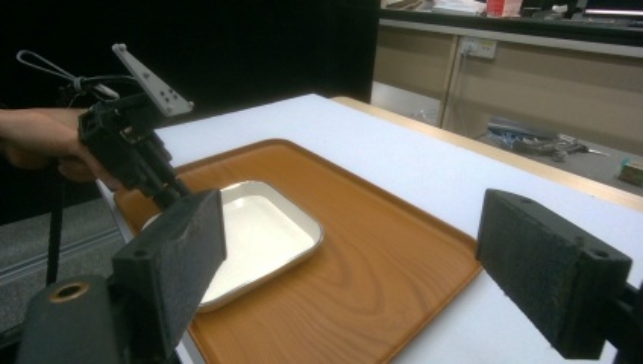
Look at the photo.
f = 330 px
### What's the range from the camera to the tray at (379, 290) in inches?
12.3

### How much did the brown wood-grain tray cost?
I can't tell the tray's price from a photo.

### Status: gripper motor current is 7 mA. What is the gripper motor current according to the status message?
7 mA

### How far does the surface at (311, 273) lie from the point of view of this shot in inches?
12.9

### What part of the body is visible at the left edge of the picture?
A person's hand

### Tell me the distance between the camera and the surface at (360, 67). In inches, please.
51.6

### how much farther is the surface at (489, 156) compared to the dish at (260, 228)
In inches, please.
8.4

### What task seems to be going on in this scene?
Someone seems to be using a hand-held gripper to handle a shallow dish on a tray.

